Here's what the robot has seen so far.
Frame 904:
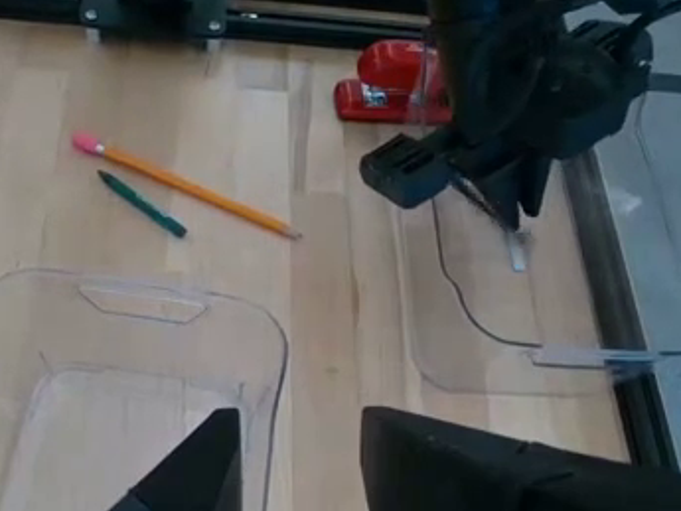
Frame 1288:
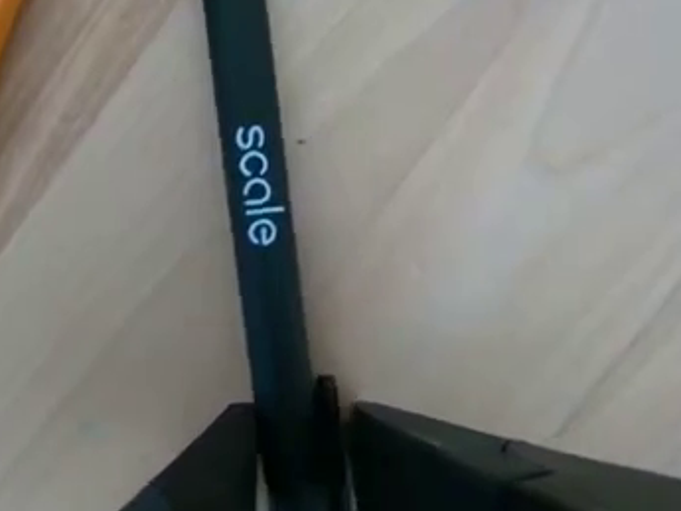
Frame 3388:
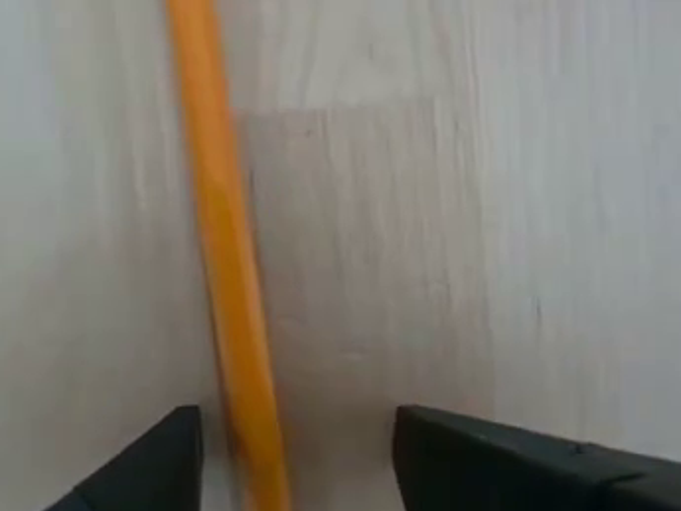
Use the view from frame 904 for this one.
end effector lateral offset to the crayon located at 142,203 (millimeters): left 91
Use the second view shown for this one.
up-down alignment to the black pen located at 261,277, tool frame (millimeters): up 30
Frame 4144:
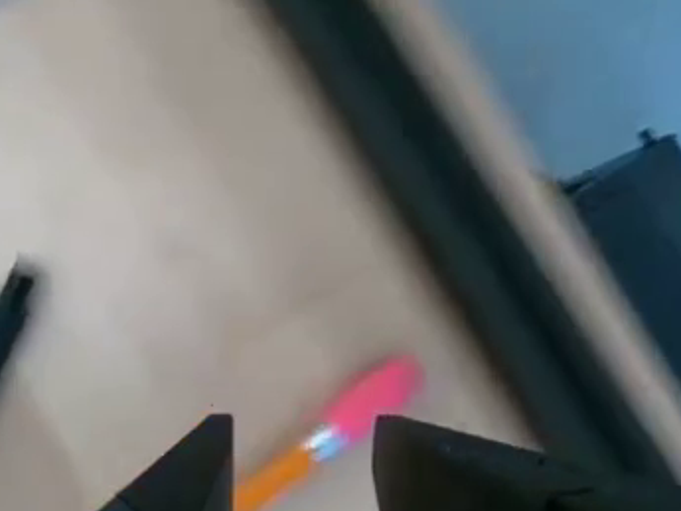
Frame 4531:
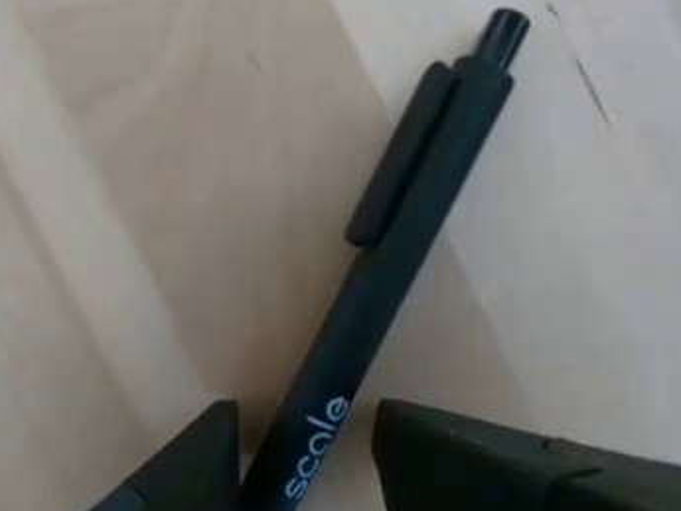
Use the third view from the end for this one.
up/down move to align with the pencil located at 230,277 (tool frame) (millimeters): up 29
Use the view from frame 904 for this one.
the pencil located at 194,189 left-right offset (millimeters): left 52
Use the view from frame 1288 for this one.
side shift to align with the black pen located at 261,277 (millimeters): left 8
